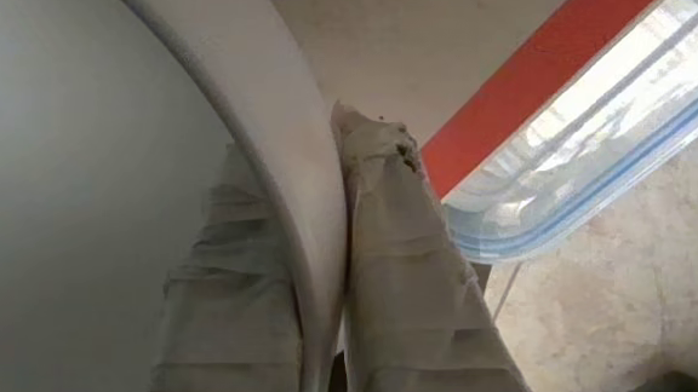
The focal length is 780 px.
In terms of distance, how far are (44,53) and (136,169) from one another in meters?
0.03

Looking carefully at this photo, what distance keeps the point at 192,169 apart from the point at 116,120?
1.8 cm

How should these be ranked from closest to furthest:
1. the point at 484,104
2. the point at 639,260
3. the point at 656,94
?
the point at 484,104 < the point at 656,94 < the point at 639,260

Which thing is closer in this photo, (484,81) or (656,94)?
(484,81)

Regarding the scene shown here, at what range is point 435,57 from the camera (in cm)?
14.4

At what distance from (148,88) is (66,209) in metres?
0.03

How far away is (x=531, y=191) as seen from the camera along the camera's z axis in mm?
365

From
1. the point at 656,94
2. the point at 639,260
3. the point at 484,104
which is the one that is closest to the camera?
the point at 484,104

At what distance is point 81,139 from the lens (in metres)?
0.16

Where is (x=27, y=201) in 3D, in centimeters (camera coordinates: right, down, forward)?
(-6.9, 0.1, 16.1)

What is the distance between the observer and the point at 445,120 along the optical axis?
0.491ft

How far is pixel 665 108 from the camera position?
328mm

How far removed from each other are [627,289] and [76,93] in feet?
2.06

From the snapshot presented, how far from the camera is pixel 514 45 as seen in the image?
0.14 m

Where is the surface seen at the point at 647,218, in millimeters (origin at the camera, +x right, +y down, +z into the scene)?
(240, 18, 671)

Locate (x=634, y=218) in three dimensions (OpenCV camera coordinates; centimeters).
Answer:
(23.1, 1.8, 67.5)

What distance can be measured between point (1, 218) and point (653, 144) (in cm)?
26.3

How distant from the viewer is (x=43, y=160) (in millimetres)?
159

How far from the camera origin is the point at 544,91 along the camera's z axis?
0.453 ft

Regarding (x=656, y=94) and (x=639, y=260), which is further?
(x=639, y=260)

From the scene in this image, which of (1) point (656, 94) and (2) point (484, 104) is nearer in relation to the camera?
(2) point (484, 104)

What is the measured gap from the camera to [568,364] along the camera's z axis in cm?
74.7

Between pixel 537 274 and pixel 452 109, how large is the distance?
23.76 inches
